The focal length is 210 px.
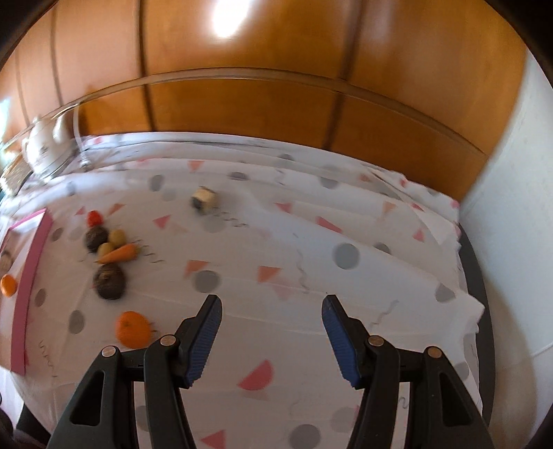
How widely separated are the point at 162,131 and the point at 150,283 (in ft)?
1.188

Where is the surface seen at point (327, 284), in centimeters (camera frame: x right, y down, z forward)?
(5.9, 6.8, 23.6)

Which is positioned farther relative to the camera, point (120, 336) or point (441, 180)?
point (441, 180)

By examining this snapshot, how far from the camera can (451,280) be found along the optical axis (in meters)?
0.259

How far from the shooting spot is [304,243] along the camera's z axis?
0.256 metres

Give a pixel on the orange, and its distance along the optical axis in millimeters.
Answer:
(133, 329), 145 millimeters

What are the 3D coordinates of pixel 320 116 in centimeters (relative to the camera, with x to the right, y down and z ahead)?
(8.1, -19.8, 34.8)

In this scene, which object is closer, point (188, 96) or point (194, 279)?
point (194, 279)

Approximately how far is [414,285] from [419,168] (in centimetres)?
29.3

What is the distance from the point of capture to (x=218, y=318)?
10.2 cm

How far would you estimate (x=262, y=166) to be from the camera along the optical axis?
0.311 m

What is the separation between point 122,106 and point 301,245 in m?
0.510

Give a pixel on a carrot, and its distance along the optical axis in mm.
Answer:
(118, 254), 209 mm

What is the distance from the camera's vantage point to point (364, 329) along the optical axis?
7.9 centimetres

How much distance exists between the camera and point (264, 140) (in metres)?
0.390

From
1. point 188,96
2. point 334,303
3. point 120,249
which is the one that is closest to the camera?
point 334,303

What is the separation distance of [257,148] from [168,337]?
1.219 ft

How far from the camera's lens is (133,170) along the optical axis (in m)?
0.310

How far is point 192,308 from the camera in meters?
0.200
